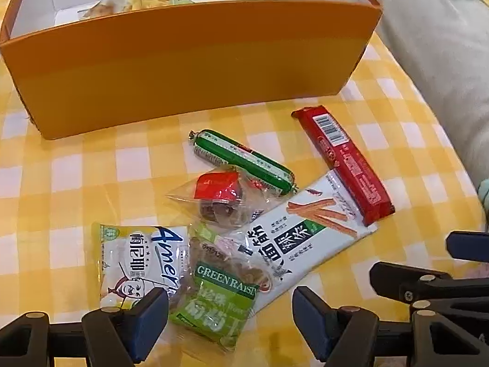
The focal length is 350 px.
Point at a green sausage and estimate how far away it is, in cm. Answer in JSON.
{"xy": [244, 162], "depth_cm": 26.3}
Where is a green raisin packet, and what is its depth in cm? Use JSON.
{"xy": [214, 301], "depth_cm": 20.4}
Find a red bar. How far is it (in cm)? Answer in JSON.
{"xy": [344, 167], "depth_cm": 27.6}
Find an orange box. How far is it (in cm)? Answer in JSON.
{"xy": [191, 63], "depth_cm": 24.3}
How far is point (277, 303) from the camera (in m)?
0.241
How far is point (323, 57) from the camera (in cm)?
27.1
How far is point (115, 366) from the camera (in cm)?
7.0
